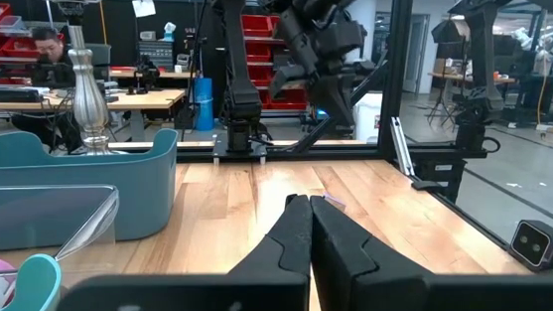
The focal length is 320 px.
Operator: Which is the far one, point (534, 161) or point (174, 0)?
[A] point (534, 161) [B] point (174, 0)
Robot: [B] point (174, 0)
Operator: the depth at point (349, 80)?
[A] 0.47 m [B] 0.92 m [C] 1.80 m
Robot: [A] 0.47 m
Operator: Is it point (127, 147) or point (278, 54) that's closer to the camera?
[A] point (127, 147) [B] point (278, 54)
Robot: [A] point (127, 147)
Operator: Guess how far point (528, 84) is from the lens.
[A] 2.68 m [B] 4.70 m
Robot: [B] 4.70 m
Operator: Depth estimate for point (206, 56), please.
[A] 4.37 m [B] 2.38 m [C] 8.02 m
Robot: [A] 4.37 m
